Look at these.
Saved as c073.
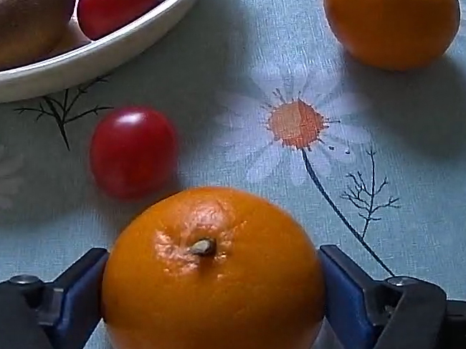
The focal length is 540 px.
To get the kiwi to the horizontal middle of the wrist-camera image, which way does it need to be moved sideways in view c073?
right

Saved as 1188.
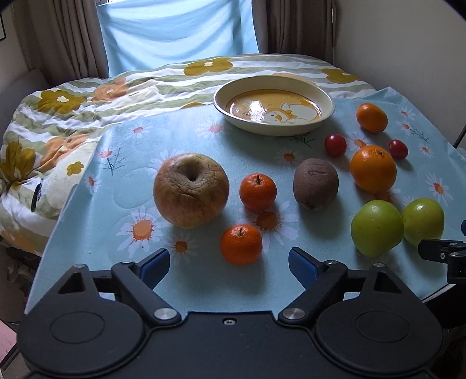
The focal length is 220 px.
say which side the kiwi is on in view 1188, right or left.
right

